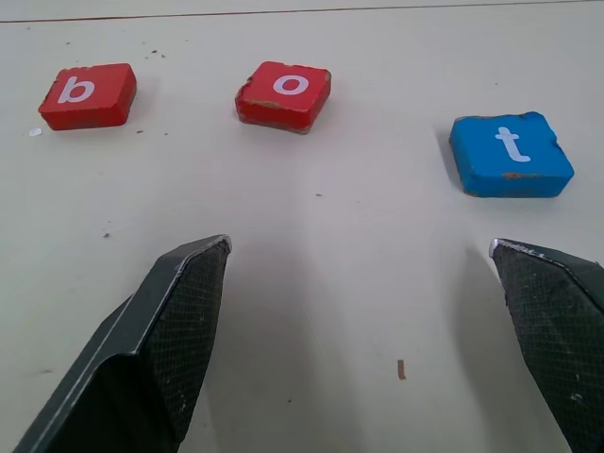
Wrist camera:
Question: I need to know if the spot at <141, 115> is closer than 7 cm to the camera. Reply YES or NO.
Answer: NO.

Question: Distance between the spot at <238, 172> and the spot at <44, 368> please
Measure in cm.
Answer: 8.1 cm.

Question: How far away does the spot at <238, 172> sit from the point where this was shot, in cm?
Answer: 13.4 cm.

